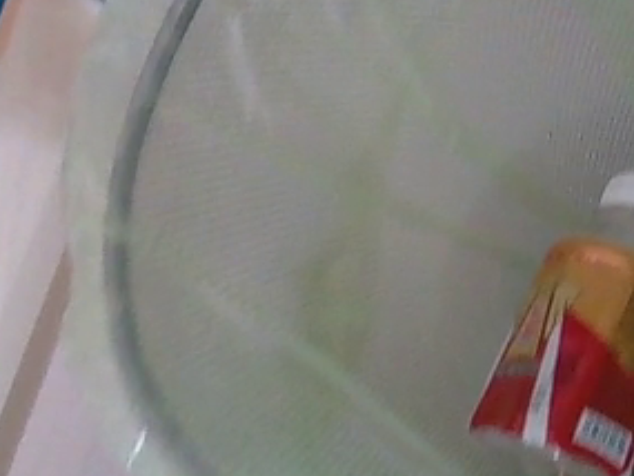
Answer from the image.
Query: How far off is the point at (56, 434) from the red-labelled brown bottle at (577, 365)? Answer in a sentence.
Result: Measured point to point, the red-labelled brown bottle at (577, 365) and the point at (56, 434) are 47.4 centimetres apart.
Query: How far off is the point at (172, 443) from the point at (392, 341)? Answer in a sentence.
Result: Measured point to point, the point at (392, 341) and the point at (172, 443) are 16.7 centimetres apart.
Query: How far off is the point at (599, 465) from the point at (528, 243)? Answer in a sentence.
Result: Measured point to point, the point at (528, 243) and the point at (599, 465) are 11.8 centimetres apart.
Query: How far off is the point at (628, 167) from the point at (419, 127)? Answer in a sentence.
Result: Measured point to point, the point at (419, 127) and the point at (628, 167) are 12.3 centimetres apart.
